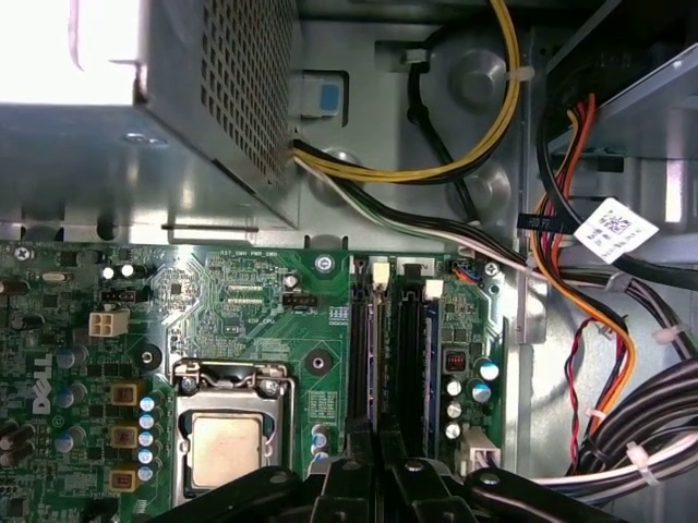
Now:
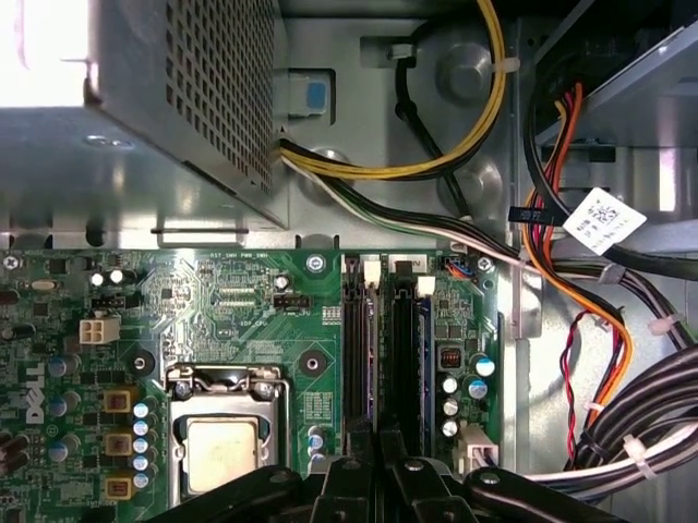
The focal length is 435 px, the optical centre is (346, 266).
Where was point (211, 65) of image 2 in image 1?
[238, 67]
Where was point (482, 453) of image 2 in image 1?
[484, 456]
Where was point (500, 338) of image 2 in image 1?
[504, 342]
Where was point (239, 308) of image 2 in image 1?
[247, 306]
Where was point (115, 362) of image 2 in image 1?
[122, 355]
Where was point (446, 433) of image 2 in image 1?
[449, 435]
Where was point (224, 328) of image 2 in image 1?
[231, 325]
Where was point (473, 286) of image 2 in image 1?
[480, 290]
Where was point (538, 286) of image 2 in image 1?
[543, 292]
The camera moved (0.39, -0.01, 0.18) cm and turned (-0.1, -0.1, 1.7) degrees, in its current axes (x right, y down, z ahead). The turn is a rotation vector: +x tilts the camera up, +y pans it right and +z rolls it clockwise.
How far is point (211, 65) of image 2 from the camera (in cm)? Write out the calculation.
In image 1: (238, 67)
Lens distortion: small
Corrected for the turn = (238, 67) rotated by (0.1, 0.1, -1.7) degrees = (233, 69)
Shift in x = 233 - 211 = 22 px
Pixels from centre = 233 - 346 = -113 px
Depth = (focal length * move right - pixels from centre * move ahead) / shift = (435 * 0.39 - (-113) * 0.18) / 22 = (169.65 - (-20.34)) / 22 = 189.99 / 22 = 8.6 cm
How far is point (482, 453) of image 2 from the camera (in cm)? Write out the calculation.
In image 1: (484, 456)
Lens distortion: small
Corrected for the turn = (484, 456) rotated by (0.1, 0.1, -1.7) degrees = (490, 451)
Shift in x = 490 - 482 = 8 px, too small to triangulate
Depth ≈ 16.4 cm
